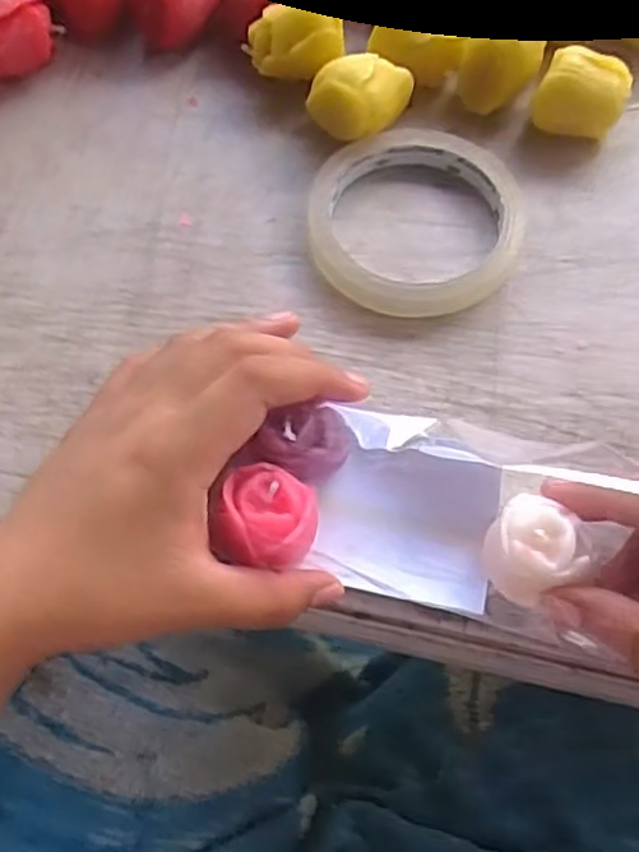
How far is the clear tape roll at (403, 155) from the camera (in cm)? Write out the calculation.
Endpoints: (306, 222), (526, 222)
Real size ≈ 9.6 cm
Size in pixels = 526 - 306 = 220 px
Focal length ≈ 800 px
Distance from the camera = focal length × real size / size in pixels = 800 × 9.6 / 220 = 34.9 cm
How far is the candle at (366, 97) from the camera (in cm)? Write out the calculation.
Endpoints: (306, 97), (411, 97)
Real size ≈ 4.8 cm
Size in pixels = 411 - 306 = 105 px
Distance from the camera = focal length × real size / size in pixels = 800 × 4.8 / 105 = 36.6 cm
